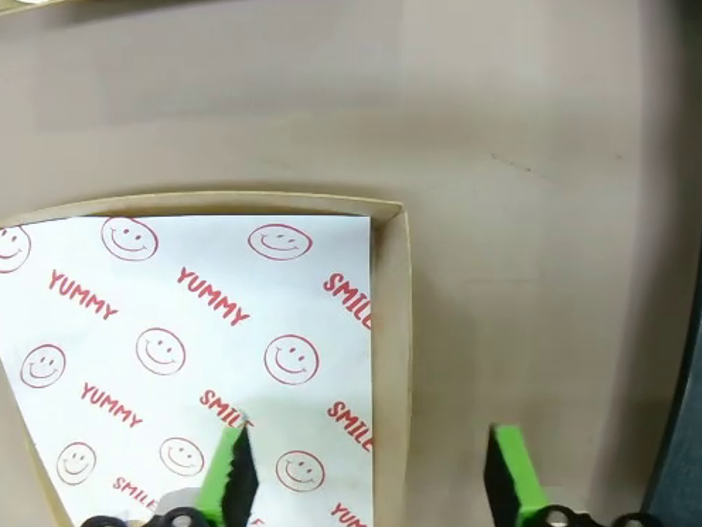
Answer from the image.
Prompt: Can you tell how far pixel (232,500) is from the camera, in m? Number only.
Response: 0.112

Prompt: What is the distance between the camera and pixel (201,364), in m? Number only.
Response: 0.164

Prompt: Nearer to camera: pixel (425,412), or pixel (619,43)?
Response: pixel (619,43)

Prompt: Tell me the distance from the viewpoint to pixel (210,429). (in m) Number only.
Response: 0.172

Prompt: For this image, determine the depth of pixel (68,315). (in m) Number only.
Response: 0.145

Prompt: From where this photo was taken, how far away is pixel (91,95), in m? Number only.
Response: 0.154

